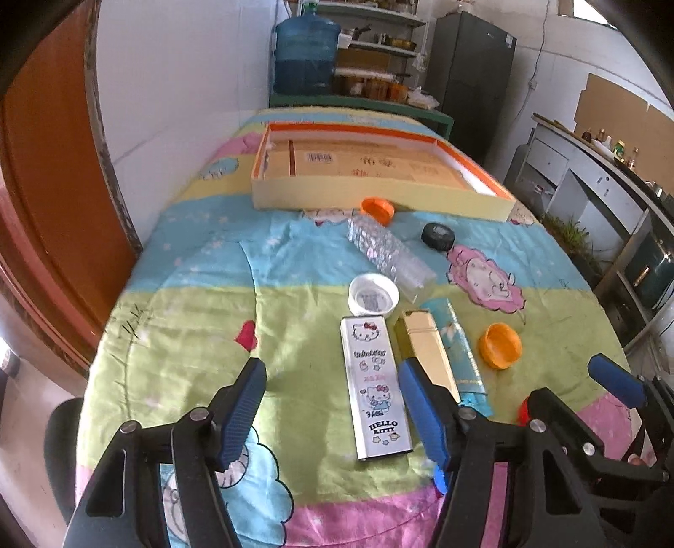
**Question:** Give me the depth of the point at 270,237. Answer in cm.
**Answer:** 19.5 centimeters

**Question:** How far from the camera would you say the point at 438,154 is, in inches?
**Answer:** 15.1 inches

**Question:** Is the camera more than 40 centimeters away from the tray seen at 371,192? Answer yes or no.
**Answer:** no

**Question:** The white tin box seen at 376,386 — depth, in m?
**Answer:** 0.118 meters

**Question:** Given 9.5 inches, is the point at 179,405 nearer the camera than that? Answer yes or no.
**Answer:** yes

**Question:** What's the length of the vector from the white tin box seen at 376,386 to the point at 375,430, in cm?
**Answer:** 2.2 centimeters

